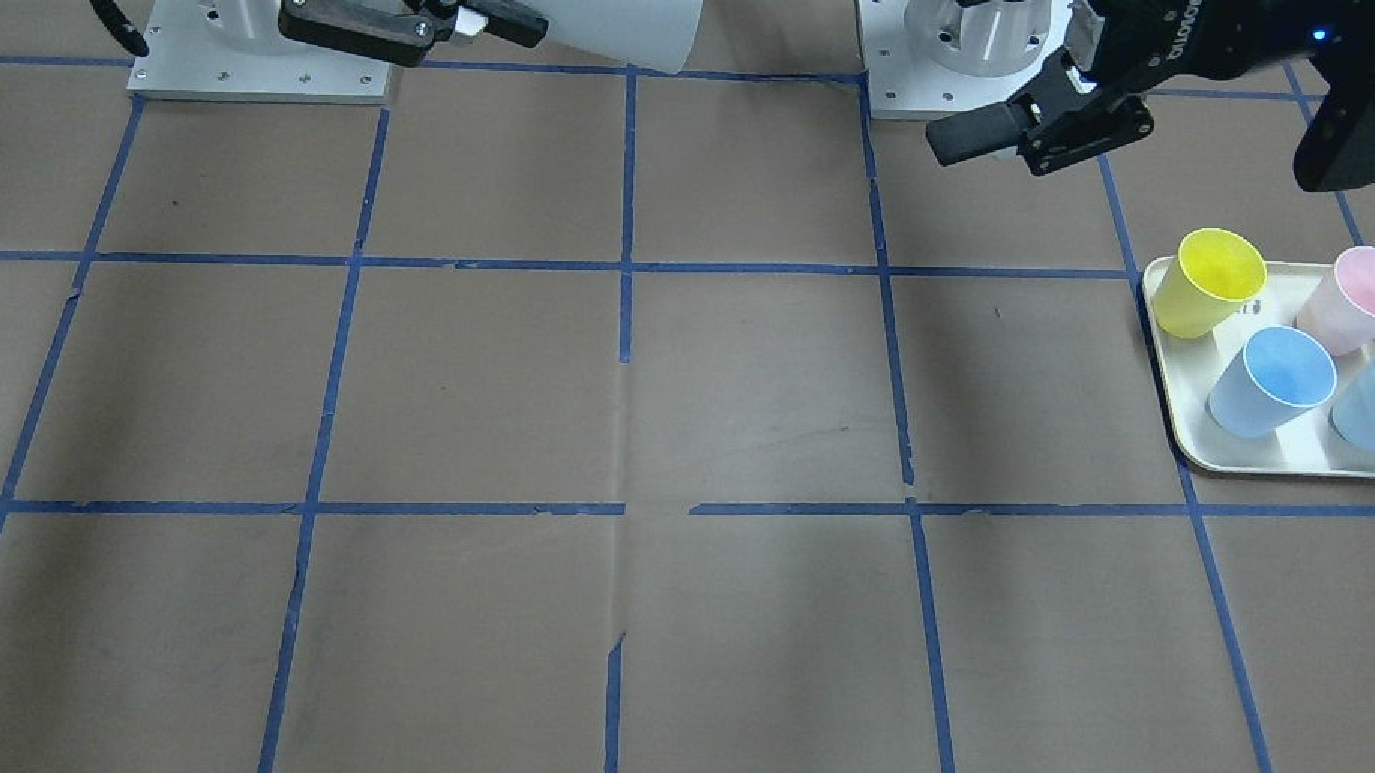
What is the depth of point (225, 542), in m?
0.826
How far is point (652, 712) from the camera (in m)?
0.772
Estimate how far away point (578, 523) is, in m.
0.841
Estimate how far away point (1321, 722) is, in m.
0.796
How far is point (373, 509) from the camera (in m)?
0.841
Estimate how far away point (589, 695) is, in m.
0.777
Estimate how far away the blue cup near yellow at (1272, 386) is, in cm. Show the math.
Opposite edges: (1232, 432), (1311, 340)
Real size ≈ 9.9 cm
Apparent size = √((1311 − 1232)² + (432 − 340)²) = 121 px
Focal length ≈ 1050 px
Depth = focal length × real size / apparent size = 1050 × 9.9 / 121 = 85.9 cm
